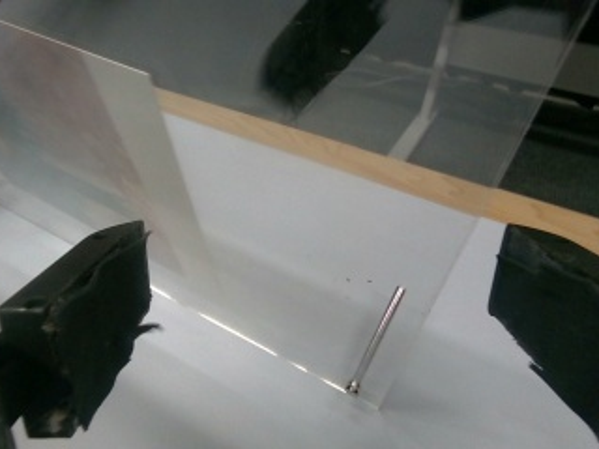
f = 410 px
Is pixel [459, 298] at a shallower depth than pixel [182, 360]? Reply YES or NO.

NO

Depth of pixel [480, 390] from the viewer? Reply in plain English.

It's roughly 23.0 cm from the lens.

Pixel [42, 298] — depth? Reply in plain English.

That's 6.2 cm.

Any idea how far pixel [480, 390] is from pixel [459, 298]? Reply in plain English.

Close to 6.2 cm.

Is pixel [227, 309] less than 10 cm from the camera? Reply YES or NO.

NO

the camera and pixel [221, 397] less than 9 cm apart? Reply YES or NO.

NO

